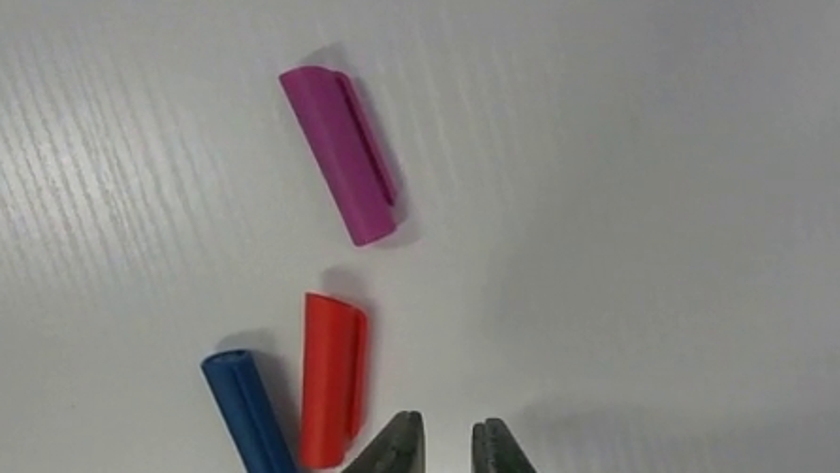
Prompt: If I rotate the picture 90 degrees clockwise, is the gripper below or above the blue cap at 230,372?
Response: below

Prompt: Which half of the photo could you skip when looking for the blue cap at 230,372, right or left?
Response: right

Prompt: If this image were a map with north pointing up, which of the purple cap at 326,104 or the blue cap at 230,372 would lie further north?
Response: the purple cap

